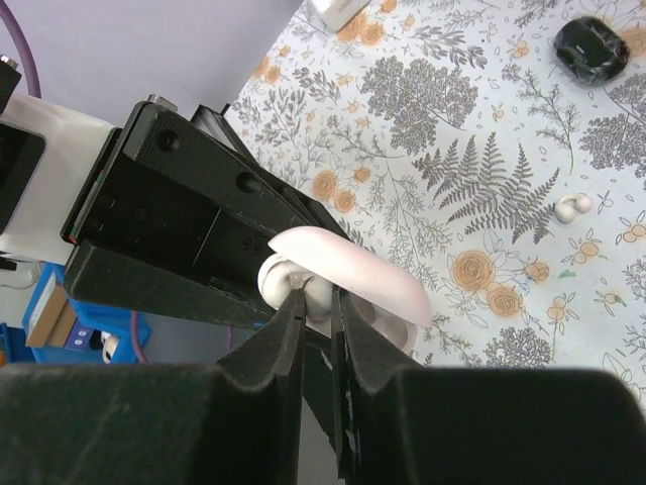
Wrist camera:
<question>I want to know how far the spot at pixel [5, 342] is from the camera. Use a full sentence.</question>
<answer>The distance from the camera to the spot at pixel [5, 342] is 1620 mm.</answer>
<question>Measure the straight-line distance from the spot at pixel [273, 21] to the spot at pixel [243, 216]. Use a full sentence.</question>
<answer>The distance of the spot at pixel [273, 21] from the spot at pixel [243, 216] is about 605 mm.</answer>
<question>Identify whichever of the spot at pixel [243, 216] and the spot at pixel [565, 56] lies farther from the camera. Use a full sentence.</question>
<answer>Checking the spot at pixel [243, 216] against the spot at pixel [565, 56], the farther from the camera turns out to be the spot at pixel [565, 56].</answer>
